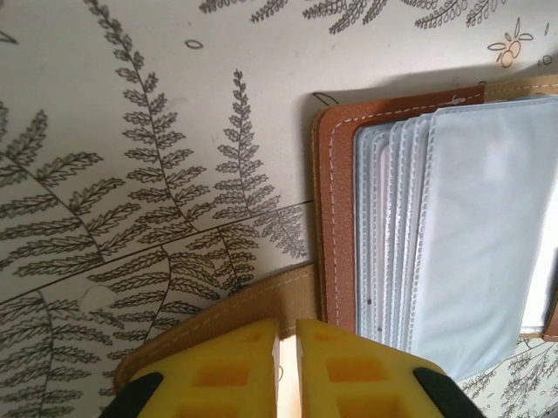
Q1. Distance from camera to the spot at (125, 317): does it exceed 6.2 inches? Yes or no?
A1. no

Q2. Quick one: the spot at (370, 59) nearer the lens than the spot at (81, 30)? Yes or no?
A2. no

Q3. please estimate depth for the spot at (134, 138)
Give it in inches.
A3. 2.6 inches

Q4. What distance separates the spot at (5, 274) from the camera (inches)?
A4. 2.6 inches

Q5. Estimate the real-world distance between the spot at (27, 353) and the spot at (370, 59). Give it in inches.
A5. 4.0 inches

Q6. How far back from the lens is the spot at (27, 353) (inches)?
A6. 2.8 inches

